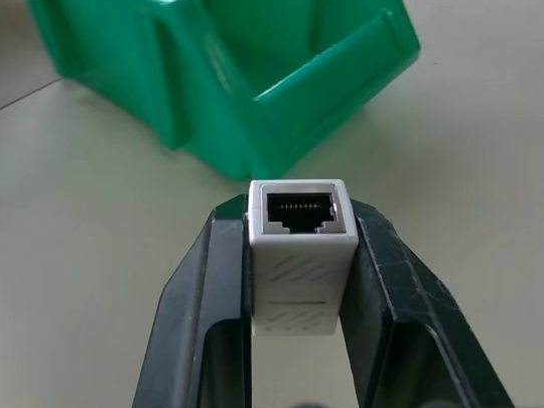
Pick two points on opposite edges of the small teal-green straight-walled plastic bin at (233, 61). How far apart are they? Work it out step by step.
Real size ≈ 17.9 cm
Opposite edges: (54, 61), (411, 61)
Size in the image = 411 - 54 = 357 px
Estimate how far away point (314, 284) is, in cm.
7.8
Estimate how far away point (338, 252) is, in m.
0.073
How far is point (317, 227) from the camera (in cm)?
8.1
